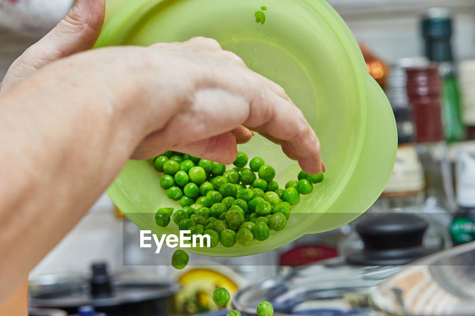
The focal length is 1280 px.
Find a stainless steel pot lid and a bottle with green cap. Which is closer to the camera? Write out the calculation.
Stainless steel pot lid: at (339, 286), depth ~ 97.5 cm
Bottle with green cap: at (447, 68), depth ~ 141.8 cm
Depths: 97.5 < 141.8
Closer to the camera: stainless steel pot lid
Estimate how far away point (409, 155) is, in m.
1.208
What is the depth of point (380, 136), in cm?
81.8
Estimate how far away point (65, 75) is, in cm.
64.6
